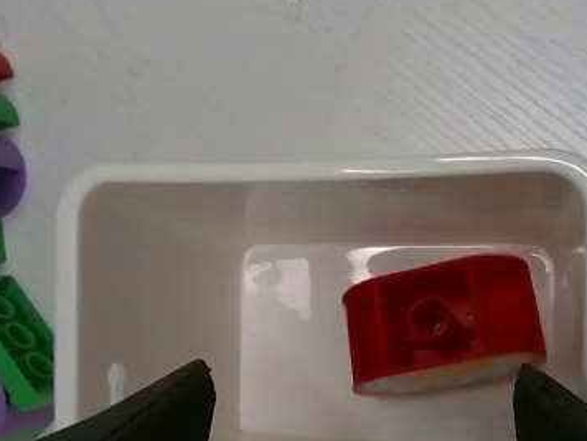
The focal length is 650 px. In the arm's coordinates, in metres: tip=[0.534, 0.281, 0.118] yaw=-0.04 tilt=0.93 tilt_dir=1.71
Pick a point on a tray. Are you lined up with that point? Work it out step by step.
Tray: at (337, 170)
Going straight down, the gripper lands at: (403, 364)
Offset right in the image ≈ -0.006 m
Offset up in the image ≈ 0.049 m
Image right, in the arm's axes = (cos(yaw), sin(yaw)) = (cos(-0.04), sin(-0.04)) = (0.999, -0.040)
Image up, in the arm's axes = (-sin(yaw), cos(yaw)) = (0.040, 0.999)
Move = offset right × image right + offset up × image up = -0.006 × (0.999, -0.040) + 0.049 × (0.040, 0.999) = (-0.004, 0.049) m
Target = tip + move = (0.534, 0.281) + (-0.004, 0.049) = (0.530, 0.330) m
Length of the move = √((-0.004)² + 0.049²) = 0.049 m
Lined up (within 0.02 m)? 0.049 ≥ 0.02, so no
